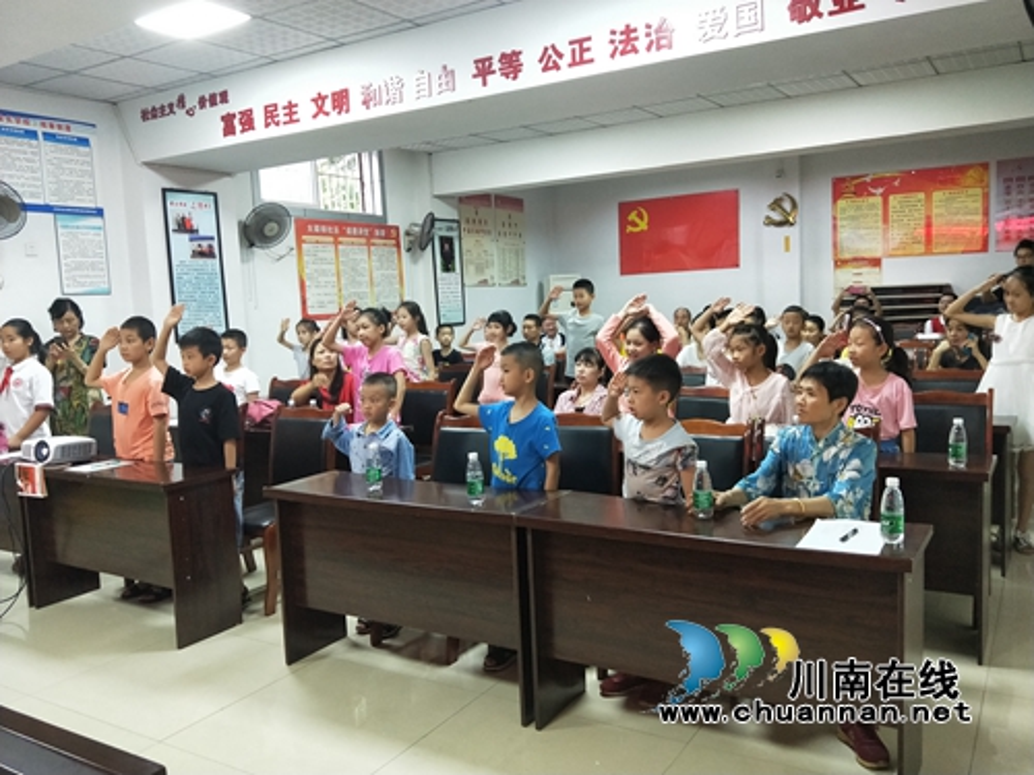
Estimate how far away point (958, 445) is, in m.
2.93
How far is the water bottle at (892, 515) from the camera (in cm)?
205.4
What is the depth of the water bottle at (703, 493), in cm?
240.4
